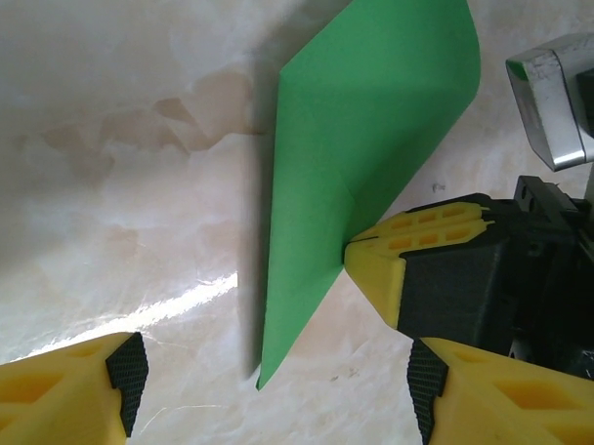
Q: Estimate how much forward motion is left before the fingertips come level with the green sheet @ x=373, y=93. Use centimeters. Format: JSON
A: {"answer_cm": 11.1}
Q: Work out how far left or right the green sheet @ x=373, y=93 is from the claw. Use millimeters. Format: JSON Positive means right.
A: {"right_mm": 43}
